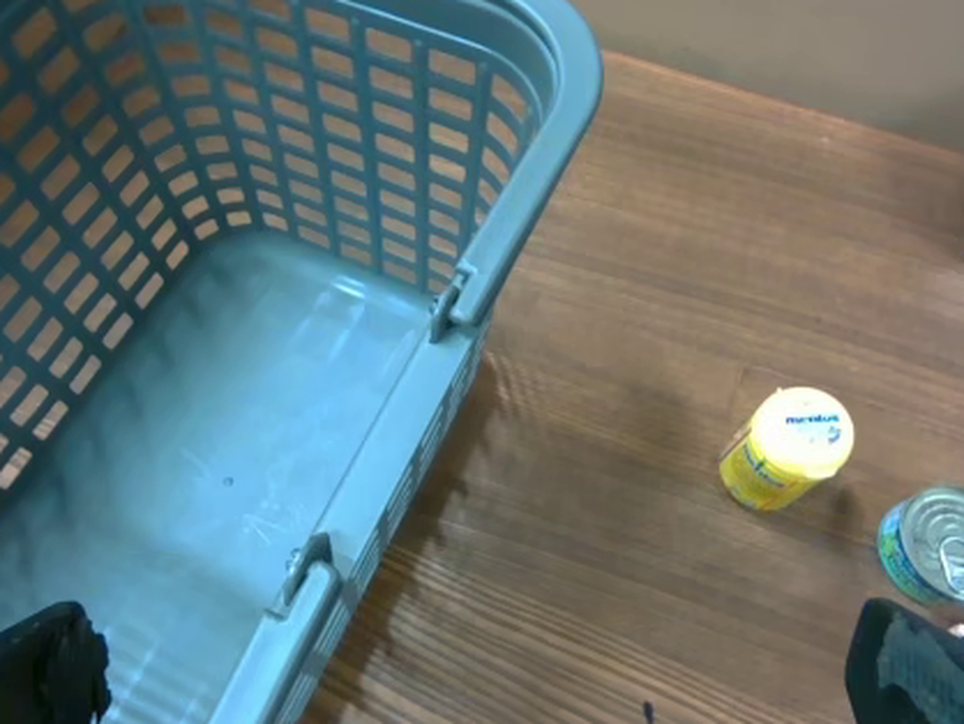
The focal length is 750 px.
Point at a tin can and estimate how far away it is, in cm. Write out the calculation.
Pixel: (949, 540)
Opposite edges: (950, 487), (950, 600)
Size in pixels = 600 - 487 = 113 px
Real size: about 7.2 cm
Distance from the camera = focal length * real size / size in pixels = 750 * 7.2 / 113 = 47.8 cm
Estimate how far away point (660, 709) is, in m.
0.457
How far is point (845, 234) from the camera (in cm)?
61.5
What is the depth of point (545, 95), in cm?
32.5
